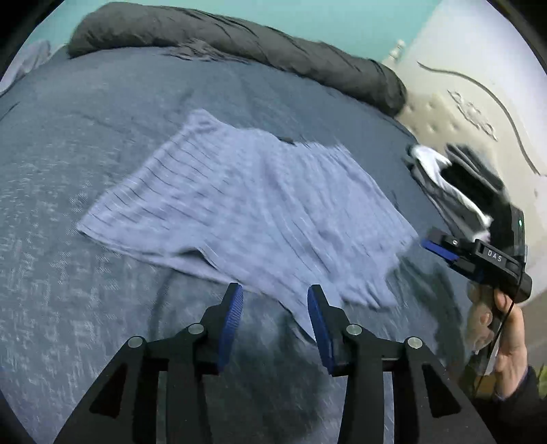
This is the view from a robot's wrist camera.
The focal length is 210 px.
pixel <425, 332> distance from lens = 21.8 centimeters
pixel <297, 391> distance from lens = 13.4 centimeters
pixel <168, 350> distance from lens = 6.5 centimeters
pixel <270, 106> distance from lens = 41.8 centimeters
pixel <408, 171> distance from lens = 58.7 centimeters
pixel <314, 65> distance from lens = 72.2 centimeters
